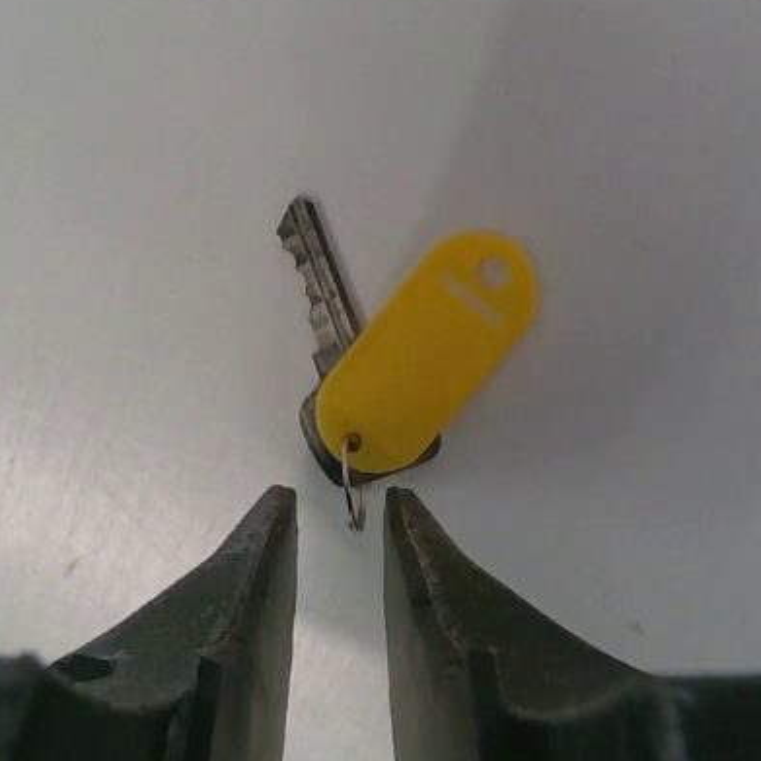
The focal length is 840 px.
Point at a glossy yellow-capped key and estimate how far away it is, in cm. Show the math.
Location: (452, 324)
Endpoints: (381, 312), (476, 392)
Span in pixels = sqrt((476 - 381)^2 + (392 - 312)^2) = 124 px
Actual span ≈ 2.2 cm
Depth = focal length * actual span / span in pixels = 840 * 2.2 / 124 = 14.9 cm
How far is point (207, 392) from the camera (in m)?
0.157
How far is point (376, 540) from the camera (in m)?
0.159
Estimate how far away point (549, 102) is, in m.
0.143
